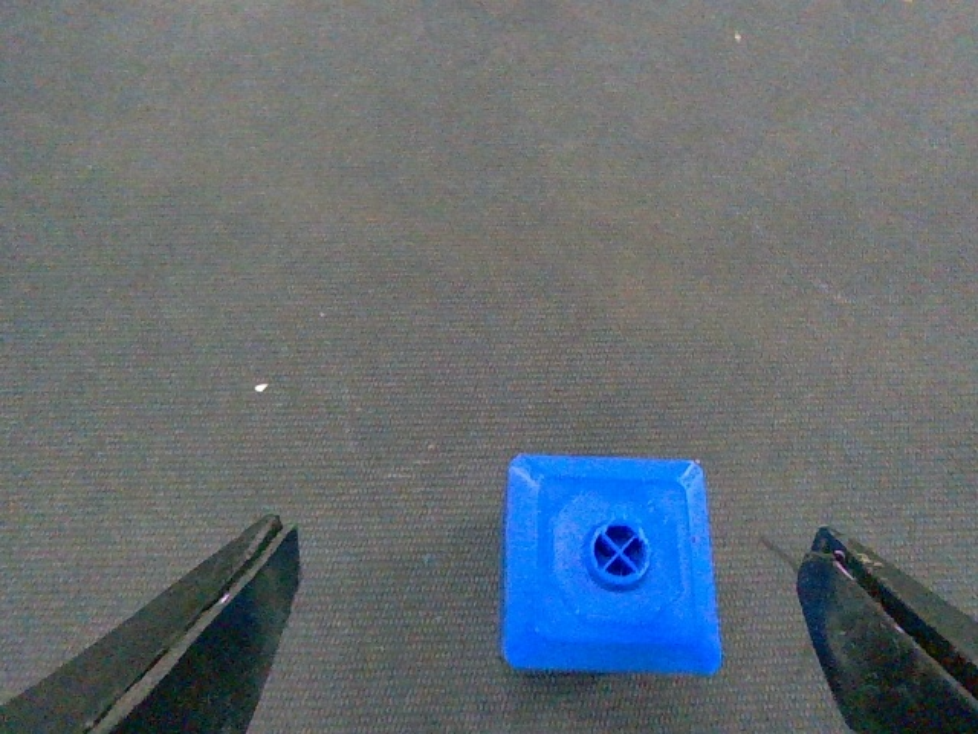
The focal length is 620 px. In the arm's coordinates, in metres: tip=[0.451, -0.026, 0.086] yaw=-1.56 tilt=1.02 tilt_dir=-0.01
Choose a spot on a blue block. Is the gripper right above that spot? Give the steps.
Blue block: at (612, 565)
Going straight down, the gripper lands at: (543, 562)
Offset right in the picture ~ 0.014 m
Offset up in the picture ~ -0.001 m
Picture right, in the arm's axes = (cos(yaw), sin(yaw)) = (cos(-1.56), sin(-1.56)) = (0.011, -1.000)
Picture up, in the arm's axes = (-sin(yaw), cos(yaw)) = (1.000, 0.011)
Move = offset right * picture right + offset up * picture up = 0.014 * (0.011, -1.000) + (-0.001) * (1.000, 0.011) = (-0.001, -0.014) m
Goal = tip + move = (0.451, -0.026) + (-0.001, -0.014) = (0.450, -0.040) m
Distance to move = sqrt((-0.001)**2 + (-0.014)**2) = 0.014 m
Lined up (within 0.02 m)? 0.014 < 0.02, so yes
